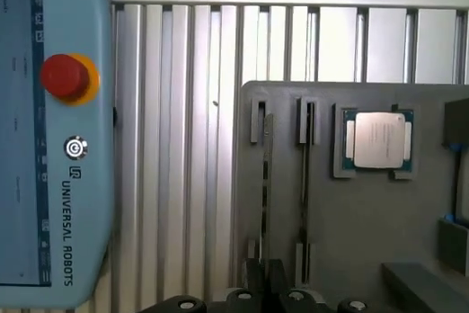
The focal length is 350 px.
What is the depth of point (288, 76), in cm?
29.1
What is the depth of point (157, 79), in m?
0.296
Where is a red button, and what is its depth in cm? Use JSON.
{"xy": [65, 76], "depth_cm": 23.6}
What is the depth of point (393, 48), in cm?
28.5
